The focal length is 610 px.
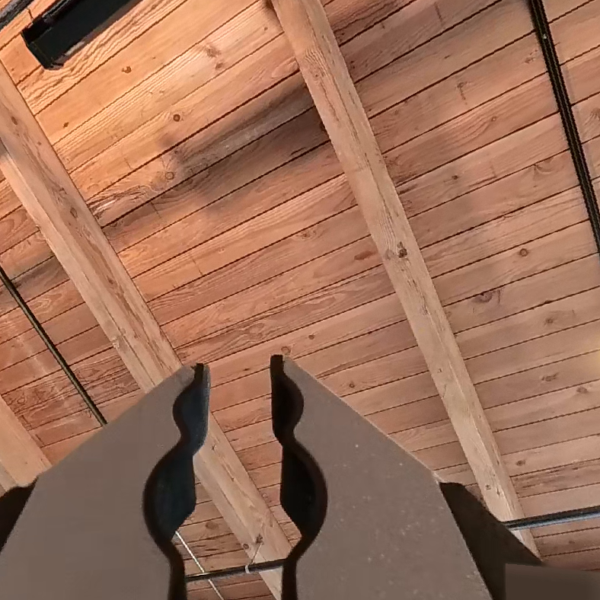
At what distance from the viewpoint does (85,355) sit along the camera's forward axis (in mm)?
3133

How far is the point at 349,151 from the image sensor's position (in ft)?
7.155

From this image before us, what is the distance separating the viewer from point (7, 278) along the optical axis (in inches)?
120.10

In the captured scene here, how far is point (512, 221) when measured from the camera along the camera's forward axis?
7.967ft

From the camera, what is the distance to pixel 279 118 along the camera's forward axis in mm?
2487

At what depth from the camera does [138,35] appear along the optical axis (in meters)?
2.491

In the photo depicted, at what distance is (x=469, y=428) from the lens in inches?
97.18

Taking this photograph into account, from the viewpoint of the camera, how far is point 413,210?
2.495m

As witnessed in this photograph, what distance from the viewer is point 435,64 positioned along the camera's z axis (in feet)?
7.562
